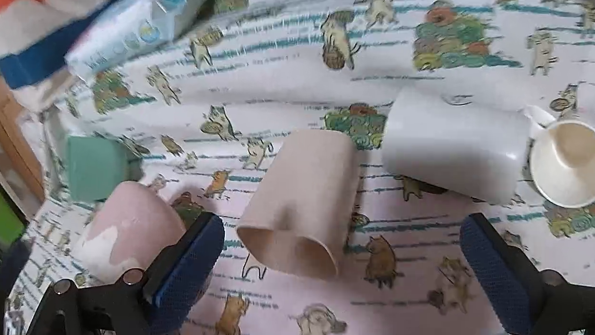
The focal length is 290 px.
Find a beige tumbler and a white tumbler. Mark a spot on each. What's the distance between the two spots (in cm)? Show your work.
Beige tumbler: pixel (300, 205), depth: about 18.5 cm
White tumbler: pixel (453, 148), depth: about 20.9 cm
Offset across the image: about 11.6 cm
Depth offset = 20.9 - 18.5 = 2.4 cm
Total distance = sqrt(offset across the image^2 + depth offset^2) = sqrt(11.6^2 + 2.4^2) = 11.8 cm
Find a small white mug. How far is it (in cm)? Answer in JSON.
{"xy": [570, 164], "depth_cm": 24.3}
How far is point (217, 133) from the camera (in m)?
0.319
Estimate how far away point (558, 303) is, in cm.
5.1
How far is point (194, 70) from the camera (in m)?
0.266
